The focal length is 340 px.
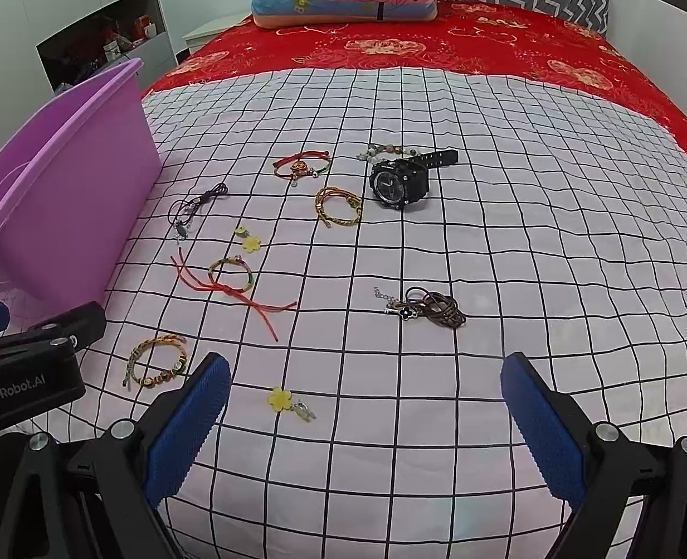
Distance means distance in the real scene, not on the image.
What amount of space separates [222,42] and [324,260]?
1.126 metres

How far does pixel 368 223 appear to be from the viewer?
36.7 cm

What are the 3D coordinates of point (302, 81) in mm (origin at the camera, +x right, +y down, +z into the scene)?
(-89, -396, 604)

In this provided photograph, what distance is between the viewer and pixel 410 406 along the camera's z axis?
0.249 meters

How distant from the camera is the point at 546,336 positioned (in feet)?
0.882

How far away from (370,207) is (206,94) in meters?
0.535

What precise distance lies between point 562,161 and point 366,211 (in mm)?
317

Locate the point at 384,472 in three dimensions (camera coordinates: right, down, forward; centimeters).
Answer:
(2.8, 14.2, 22.2)

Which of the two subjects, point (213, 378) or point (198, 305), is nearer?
point (213, 378)

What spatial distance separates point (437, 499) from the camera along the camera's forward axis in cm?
20.6

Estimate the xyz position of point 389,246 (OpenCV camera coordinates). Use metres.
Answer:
(0.046, -0.033, 0.345)

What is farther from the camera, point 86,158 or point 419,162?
point 419,162

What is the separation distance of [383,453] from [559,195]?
0.371 metres

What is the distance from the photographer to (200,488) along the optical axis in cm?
22.4

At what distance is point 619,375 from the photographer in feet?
0.758

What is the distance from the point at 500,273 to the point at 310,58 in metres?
0.718

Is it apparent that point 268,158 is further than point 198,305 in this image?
Yes

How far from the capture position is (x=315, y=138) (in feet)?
1.546

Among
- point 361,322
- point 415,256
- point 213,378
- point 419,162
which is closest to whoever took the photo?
point 213,378

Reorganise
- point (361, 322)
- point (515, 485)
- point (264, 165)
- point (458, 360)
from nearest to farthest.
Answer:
point (515, 485) < point (458, 360) < point (361, 322) < point (264, 165)

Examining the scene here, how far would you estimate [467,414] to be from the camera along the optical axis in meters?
0.239

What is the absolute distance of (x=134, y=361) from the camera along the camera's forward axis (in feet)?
0.933

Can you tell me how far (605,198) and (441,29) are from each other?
863mm
